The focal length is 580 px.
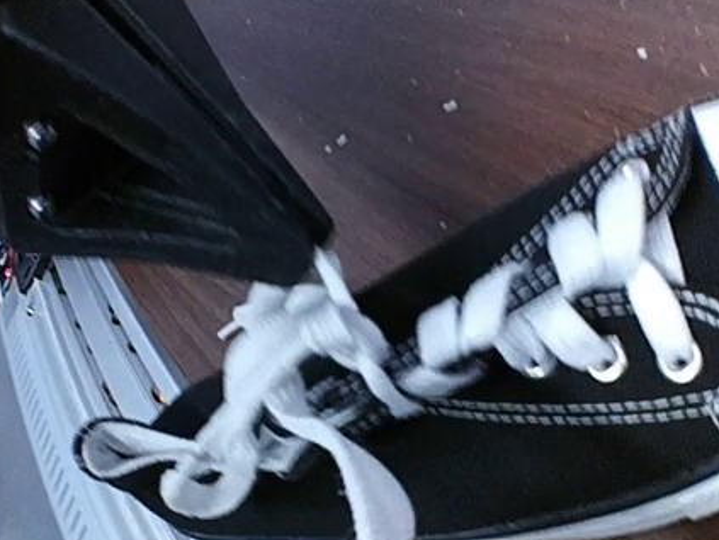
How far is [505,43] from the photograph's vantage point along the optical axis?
19.8 centimetres

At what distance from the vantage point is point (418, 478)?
137mm

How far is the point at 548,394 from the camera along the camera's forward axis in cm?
12.3

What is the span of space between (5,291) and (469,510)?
1.497 feet

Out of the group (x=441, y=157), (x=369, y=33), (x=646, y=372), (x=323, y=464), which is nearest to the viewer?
(x=646, y=372)

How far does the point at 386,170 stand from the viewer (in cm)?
21.3

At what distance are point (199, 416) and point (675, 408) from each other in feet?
0.468

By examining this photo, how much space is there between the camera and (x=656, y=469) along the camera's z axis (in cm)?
10.3

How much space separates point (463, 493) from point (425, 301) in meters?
0.049

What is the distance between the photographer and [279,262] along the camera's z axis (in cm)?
11.6

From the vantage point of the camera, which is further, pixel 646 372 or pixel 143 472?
pixel 143 472

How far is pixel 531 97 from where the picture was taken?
184 mm

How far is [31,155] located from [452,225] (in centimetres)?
12.9

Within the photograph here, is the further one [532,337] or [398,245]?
[398,245]

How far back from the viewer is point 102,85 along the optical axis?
93 millimetres

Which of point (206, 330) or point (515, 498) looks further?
point (206, 330)

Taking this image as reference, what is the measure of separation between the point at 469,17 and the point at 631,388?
164mm

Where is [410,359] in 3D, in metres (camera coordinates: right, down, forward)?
(0.011, 0.019, 0.119)

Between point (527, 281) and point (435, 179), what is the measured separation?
0.296 feet

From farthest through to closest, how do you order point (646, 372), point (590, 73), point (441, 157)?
point (441, 157)
point (590, 73)
point (646, 372)

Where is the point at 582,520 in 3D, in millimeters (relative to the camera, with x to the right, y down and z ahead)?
(49, 55, 112)

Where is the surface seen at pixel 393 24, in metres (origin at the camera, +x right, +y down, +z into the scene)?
(0.015, -0.109, 0.240)

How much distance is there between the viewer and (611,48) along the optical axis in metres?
0.170
